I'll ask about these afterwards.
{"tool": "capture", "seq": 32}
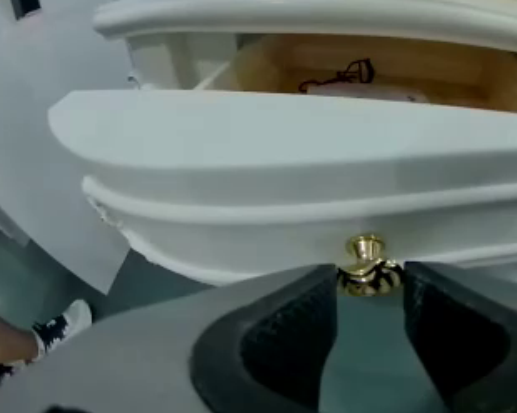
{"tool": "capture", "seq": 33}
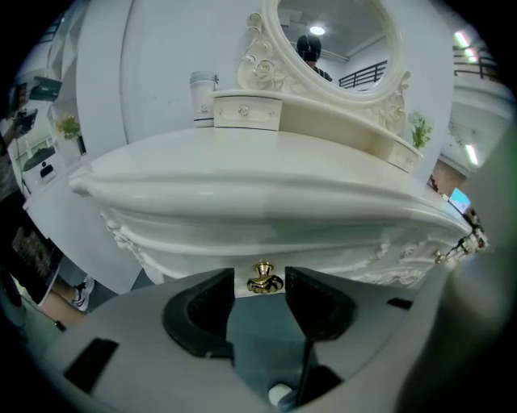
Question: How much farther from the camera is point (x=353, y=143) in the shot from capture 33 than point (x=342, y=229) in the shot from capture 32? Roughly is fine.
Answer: 0.23 m

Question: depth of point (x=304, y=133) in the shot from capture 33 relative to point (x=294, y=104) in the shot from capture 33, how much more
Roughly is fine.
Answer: approximately 0.11 m

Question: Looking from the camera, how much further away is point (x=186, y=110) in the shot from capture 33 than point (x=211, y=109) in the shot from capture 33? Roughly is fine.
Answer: approximately 0.06 m

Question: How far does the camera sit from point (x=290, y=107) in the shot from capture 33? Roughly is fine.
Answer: approximately 0.26 m

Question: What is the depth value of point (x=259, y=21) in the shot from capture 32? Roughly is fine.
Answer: approximately 0.15 m

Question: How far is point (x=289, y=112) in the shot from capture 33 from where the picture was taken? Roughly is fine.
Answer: approximately 0.29 m

